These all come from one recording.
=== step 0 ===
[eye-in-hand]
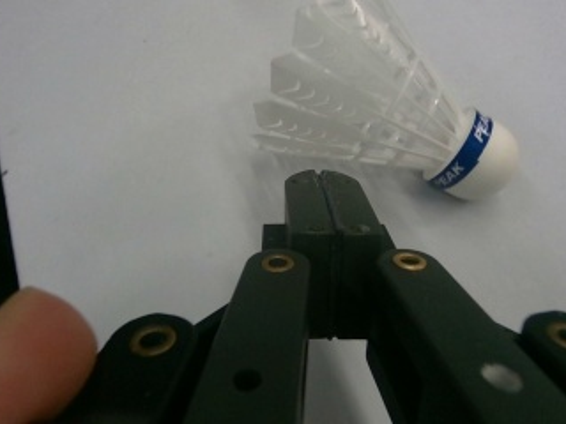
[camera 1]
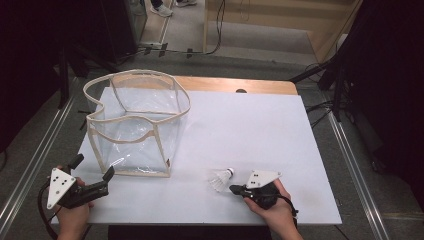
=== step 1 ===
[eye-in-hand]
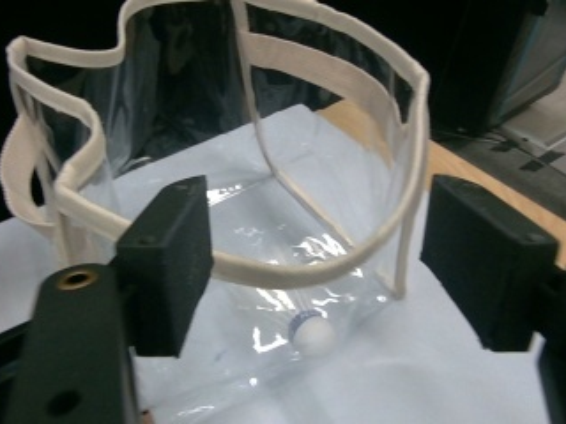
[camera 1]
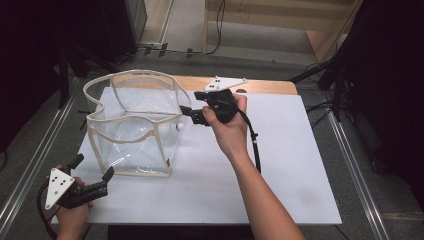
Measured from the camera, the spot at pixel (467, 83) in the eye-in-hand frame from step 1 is 152.3 centimetres away.
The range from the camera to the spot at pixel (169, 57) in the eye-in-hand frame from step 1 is 33.7 centimetres.
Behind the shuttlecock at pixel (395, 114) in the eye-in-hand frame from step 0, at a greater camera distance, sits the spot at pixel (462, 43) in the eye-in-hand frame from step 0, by 6.6 centimetres.
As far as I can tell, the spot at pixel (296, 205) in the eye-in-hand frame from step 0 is 9.2 centimetres from the camera.
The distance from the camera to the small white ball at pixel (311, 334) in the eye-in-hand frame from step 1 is 31.3 centimetres.
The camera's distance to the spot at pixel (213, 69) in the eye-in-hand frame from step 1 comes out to 36.0 centimetres.
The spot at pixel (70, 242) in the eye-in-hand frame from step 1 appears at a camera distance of 15.4 centimetres.
